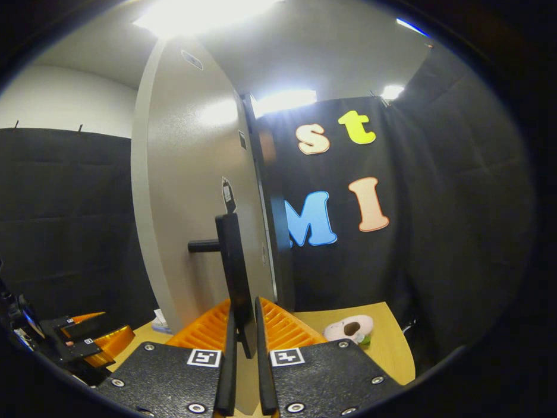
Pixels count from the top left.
- Kindly provide the distance between the surface at 355,199 and the surface at 276,124. (Unit: inches) Answer in JSON.
- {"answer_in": 26.4}
- Depth of the surface at 119,317 from the viewer? (Unit: inches) Answer in JSON.
- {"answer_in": 23.3}
- In this picture, how far from the camera is the surface at 348,299? (Unit: inches) Answer in JSON.
- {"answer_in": 32.8}
